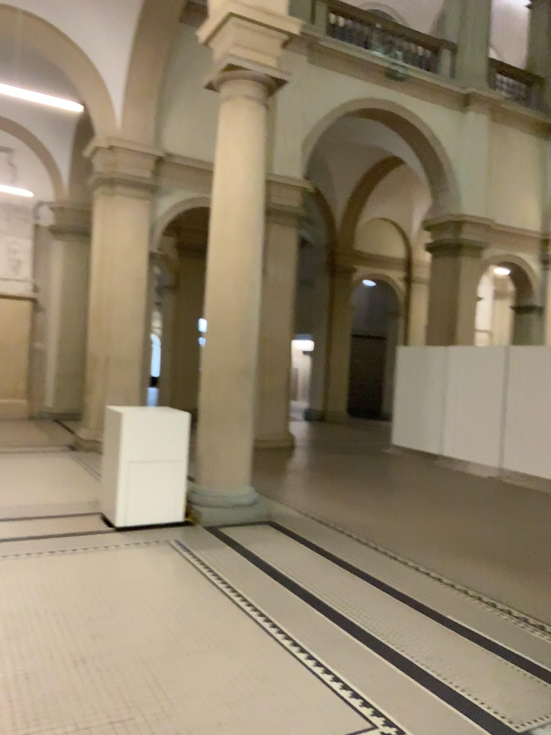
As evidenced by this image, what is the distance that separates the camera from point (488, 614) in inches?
148

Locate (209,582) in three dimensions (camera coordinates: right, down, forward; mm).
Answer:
(-439, 1420, 4020)

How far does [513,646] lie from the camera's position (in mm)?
3357

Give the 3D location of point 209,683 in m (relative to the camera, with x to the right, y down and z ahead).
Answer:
(-0.31, 1.46, 2.82)

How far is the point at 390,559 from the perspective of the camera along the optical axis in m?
4.66

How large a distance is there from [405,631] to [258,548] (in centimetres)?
156

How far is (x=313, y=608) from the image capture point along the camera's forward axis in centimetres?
370

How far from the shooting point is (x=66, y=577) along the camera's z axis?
400cm

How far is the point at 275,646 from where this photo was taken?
321cm

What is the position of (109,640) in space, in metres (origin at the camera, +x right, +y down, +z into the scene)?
(-0.86, 1.42, 3.17)

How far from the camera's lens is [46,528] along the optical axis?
482 cm

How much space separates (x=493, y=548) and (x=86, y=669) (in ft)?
11.1

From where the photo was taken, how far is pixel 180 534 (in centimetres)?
499

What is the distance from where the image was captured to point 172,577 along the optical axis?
13.4 feet
